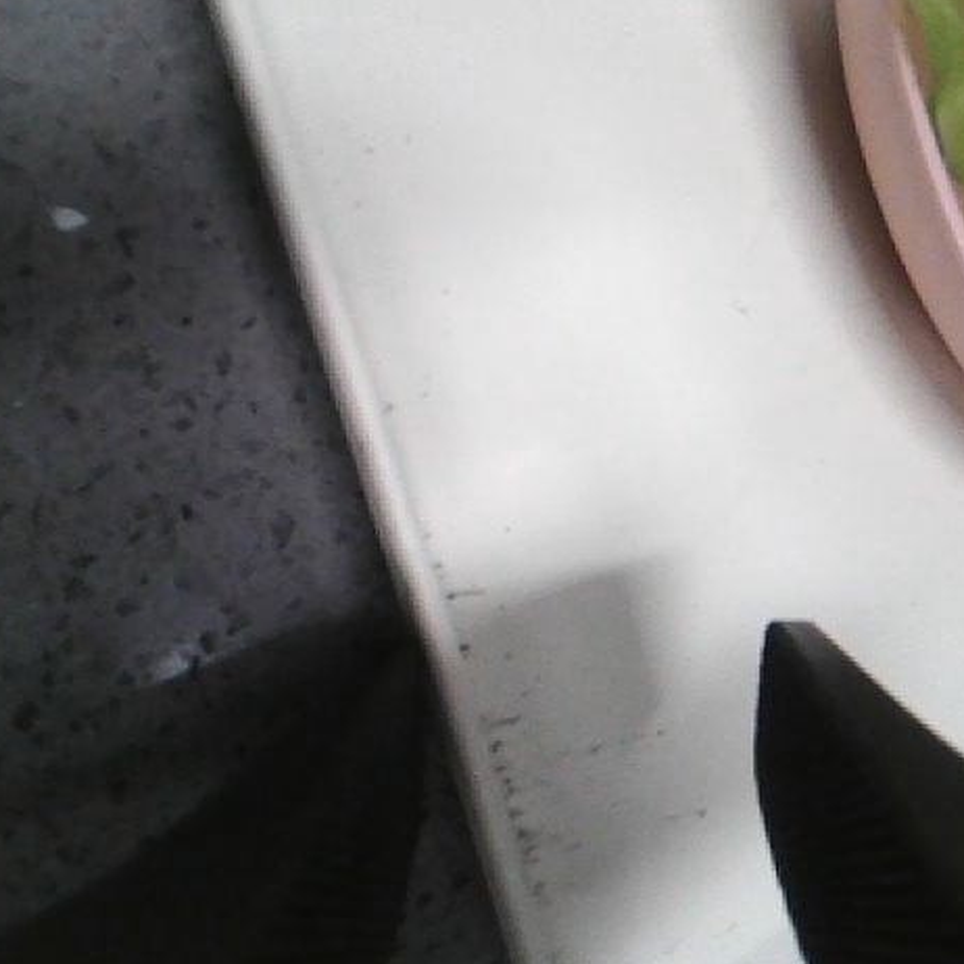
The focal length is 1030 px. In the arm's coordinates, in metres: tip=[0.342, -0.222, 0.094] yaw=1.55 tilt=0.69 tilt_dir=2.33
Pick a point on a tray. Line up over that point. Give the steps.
Tray: at (568, 297)
Where the gripper would land: (519, 675)
Gap right in the picture ≈ 0.008 m
Gap up in the picture ≈ 0.051 m
Picture right, in the arm's axes = (cos(yaw), sin(yaw)) = (cos(1.55), sin(1.55)) = (0.021, 1.000)
Picture up, in the arm's axes = (-sin(yaw), cos(yaw)) = (-1.000, 0.021)
Move = gap right * picture right + gap up * picture up = 0.008 * (0.021, 1.000) + 0.051 * (-1.000, 0.021) = (-0.051, 0.009) m
Target = tip + move = (0.342, -0.222) + (-0.051, 0.009) = (0.291, -0.213) m
Distance to move = sqrt((-0.051)^2 + 0.009^2) = 0.052 m
Already lined up (within 0.02 m)? 0.052 >= 0.02, so no
